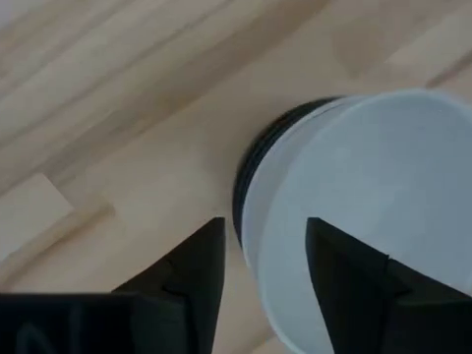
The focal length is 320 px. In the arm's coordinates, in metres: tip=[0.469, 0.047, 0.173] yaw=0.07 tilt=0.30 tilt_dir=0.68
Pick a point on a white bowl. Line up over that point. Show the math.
White bowl: pixel (421, 152)
Going straight down, the gripper lands at: (201, 166)
Gap right in the image ~ 0.119 m
Gap up in the image ~ 0.020 m
Image right, in the arm's axes = (cos(yaw), sin(yaw)) = (cos(0.07), sin(0.07)) = (0.998, 0.070)
Image up, in the arm's axes = (-sin(yaw), cos(yaw)) = (-0.070, 0.998)
Move = gap right * image right + gap up * image up = 0.119 * (0.998, 0.070) + 0.020 * (-0.070, 0.998) = (0.117, 0.028) m
Goal = tip + move = (0.469, 0.047) + (0.117, 0.028) = (0.586, 0.075) m
Length of the move = sqrt(0.117**2 + 0.028**2) = 0.120 m
Lined up to begin with (within 0.02 m)? 0.120 >= 0.02, so no
